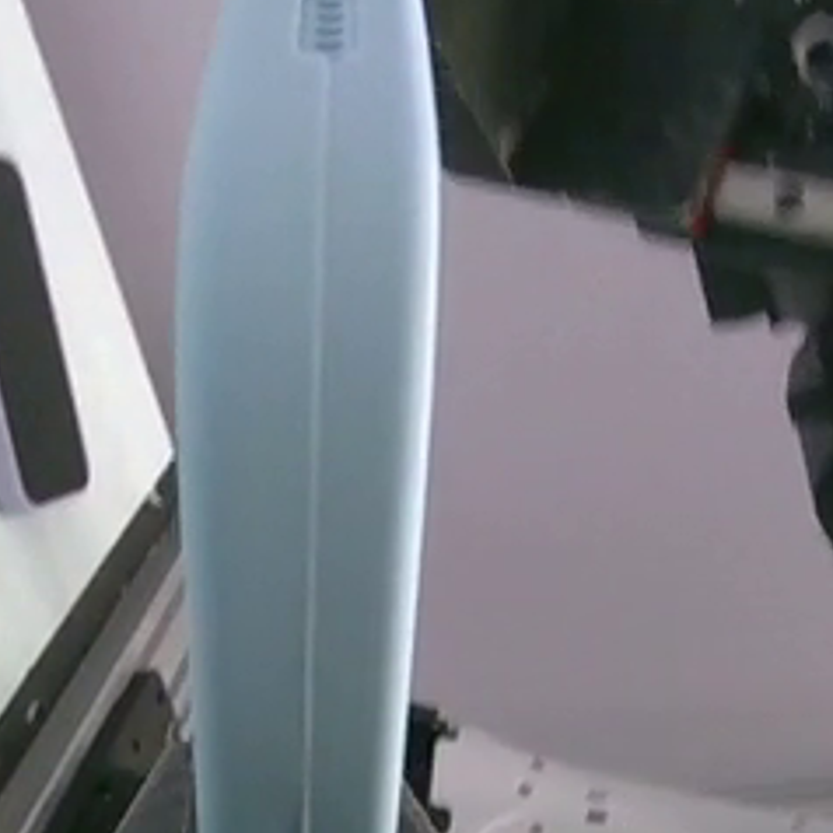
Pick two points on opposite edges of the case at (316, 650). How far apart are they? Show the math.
Real size ~ 1.3 cm
Edges: (192, 647), (412, 654)
Size in the image = sqrt((412 - 192)**2 + (654 - 647)**2) = 220 px
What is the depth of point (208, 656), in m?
0.079
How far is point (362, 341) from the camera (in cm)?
6.9
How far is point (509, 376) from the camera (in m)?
0.776
